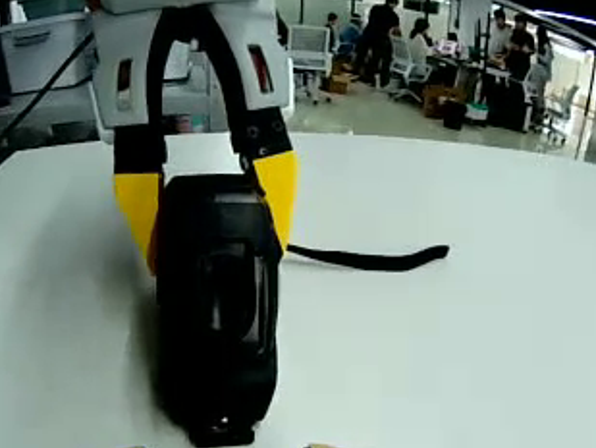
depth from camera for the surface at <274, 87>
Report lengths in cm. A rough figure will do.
19 cm
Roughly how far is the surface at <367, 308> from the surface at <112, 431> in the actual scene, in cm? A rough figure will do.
15 cm
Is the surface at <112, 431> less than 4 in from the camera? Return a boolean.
false
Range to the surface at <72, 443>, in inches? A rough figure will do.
5 in
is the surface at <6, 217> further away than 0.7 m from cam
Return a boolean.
false
